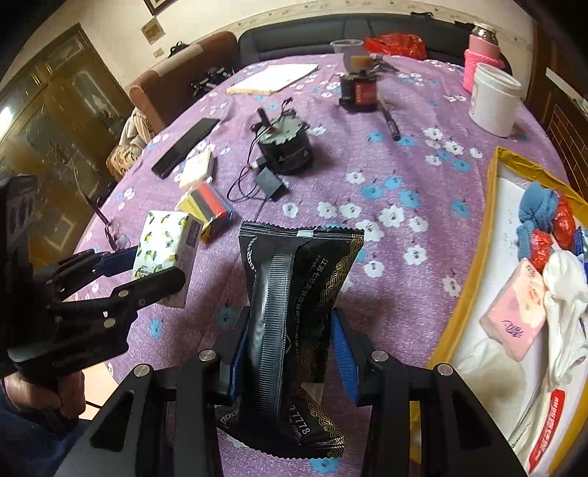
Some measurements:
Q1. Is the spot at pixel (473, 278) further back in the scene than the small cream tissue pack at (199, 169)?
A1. Nope.

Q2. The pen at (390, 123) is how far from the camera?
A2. Approx. 0.257 m.

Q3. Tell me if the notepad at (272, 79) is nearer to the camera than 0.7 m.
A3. Yep.

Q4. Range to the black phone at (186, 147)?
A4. Approx. 0.365 m.

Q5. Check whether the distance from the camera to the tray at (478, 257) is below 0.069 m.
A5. Nope.

